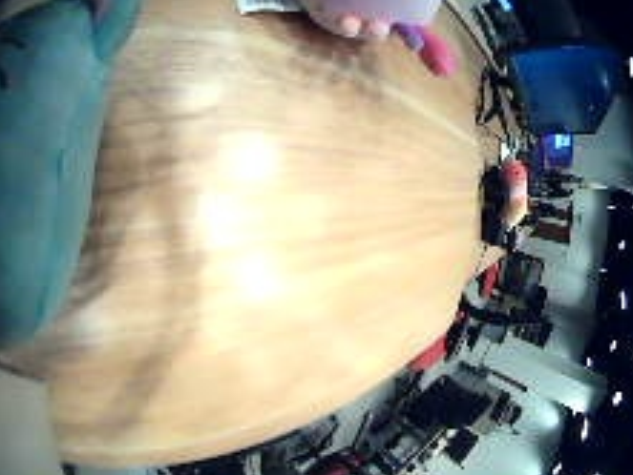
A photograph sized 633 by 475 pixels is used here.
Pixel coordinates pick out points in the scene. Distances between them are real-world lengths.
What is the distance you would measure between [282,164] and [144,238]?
0.274 feet

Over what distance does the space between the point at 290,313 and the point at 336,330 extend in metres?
0.052

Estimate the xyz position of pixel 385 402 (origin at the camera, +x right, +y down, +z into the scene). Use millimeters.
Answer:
(831, 1837, 2027)

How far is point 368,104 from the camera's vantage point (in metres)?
0.146

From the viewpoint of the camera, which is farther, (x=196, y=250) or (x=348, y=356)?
(x=348, y=356)

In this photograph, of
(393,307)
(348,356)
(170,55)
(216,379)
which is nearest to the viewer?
(170,55)

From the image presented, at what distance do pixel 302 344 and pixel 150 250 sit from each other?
12.3 cm

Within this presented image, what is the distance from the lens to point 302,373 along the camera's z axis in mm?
161

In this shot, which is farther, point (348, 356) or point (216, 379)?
point (348, 356)

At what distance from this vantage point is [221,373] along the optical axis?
0.120m

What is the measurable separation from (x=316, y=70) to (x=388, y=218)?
126mm

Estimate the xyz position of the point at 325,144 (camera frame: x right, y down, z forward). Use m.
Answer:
(0.007, -0.059, 0.131)

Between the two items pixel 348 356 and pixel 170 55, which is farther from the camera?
pixel 348 356

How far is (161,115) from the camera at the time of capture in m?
0.077

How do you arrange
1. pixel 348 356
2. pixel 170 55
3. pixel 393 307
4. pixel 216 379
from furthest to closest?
pixel 393 307 → pixel 348 356 → pixel 216 379 → pixel 170 55

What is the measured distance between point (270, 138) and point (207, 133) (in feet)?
0.114

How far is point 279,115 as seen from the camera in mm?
111

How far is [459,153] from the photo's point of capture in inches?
9.89

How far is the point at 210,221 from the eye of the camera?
10.1 centimetres

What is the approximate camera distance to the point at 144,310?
0.088 meters

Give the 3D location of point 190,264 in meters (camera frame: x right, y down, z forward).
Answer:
(-0.065, 0.015, 0.099)

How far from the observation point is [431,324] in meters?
0.291

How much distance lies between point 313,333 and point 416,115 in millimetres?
216
